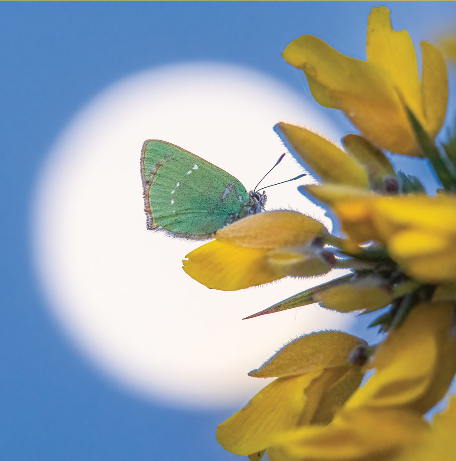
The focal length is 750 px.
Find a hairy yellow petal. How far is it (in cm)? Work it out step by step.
Pixel: (309, 354)
Edges: (249, 374), (362, 340)
Size in pixels = sqrt((362 - 249)**2 + (374 - 340)**2) = 118 px
Actual size ~ 1.5 cm
Distance from the camera = focal length * actual size / size in pixels = 750 * 1.5 / 118 = 9.5 cm
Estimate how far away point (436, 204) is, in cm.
7.7
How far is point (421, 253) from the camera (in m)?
0.07
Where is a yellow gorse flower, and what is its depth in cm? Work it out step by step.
Pixel: (378, 84)
Edges: (291, 43), (444, 114)
Size in pixels = sqrt((444 - 291)**2 + (114 - 43)**2) = 169 px
Actual size ~ 2.1 cm
Distance from the camera = focal length * actual size / size in pixels = 750 * 2.1 / 169 = 9.3 cm
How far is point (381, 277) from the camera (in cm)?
8.7
